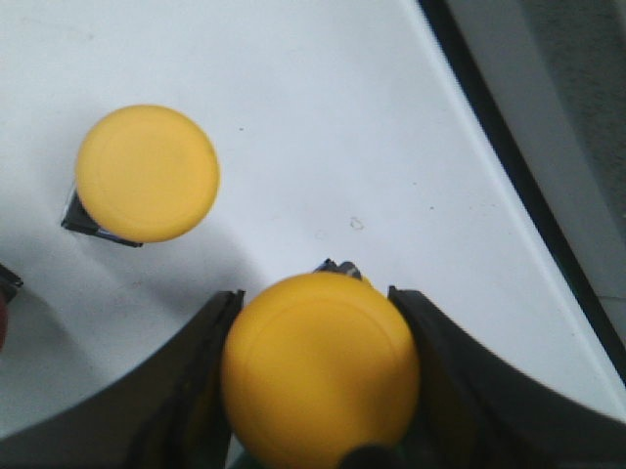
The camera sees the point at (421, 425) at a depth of 9.9cm.
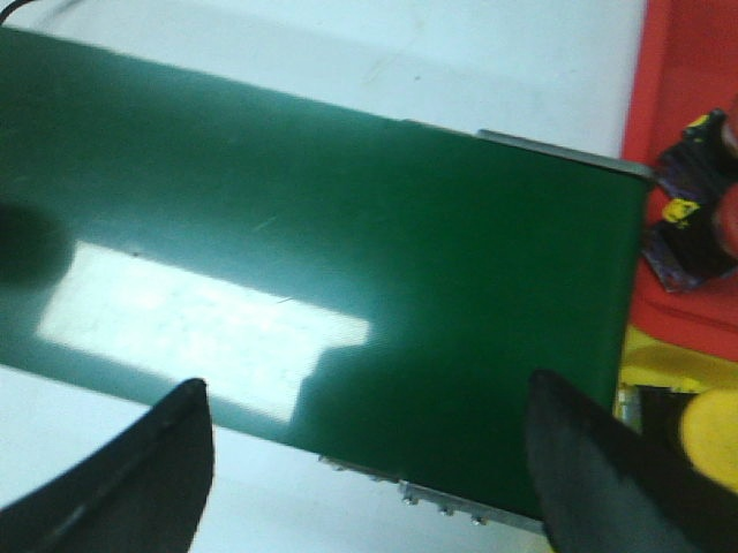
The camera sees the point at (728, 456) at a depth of 21.7cm.
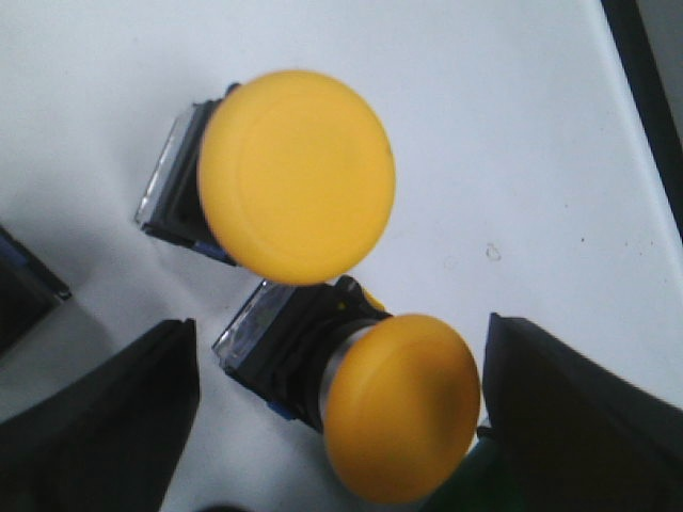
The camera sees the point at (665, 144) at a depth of 27.1cm.
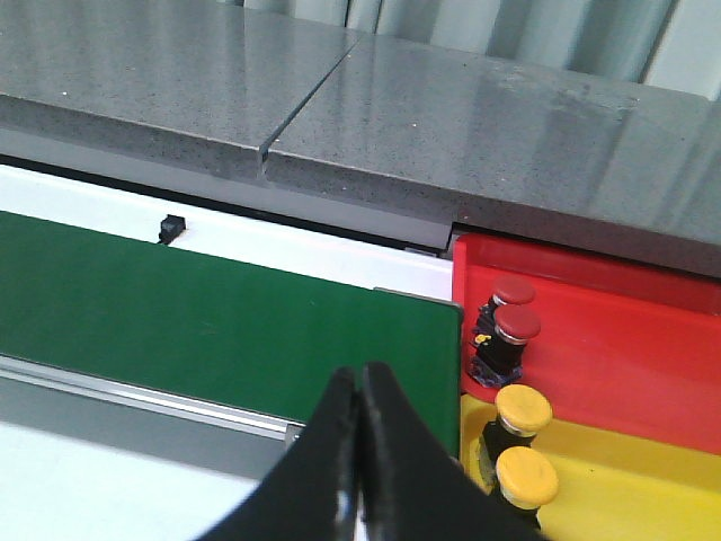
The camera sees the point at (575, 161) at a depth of 69.5cm.
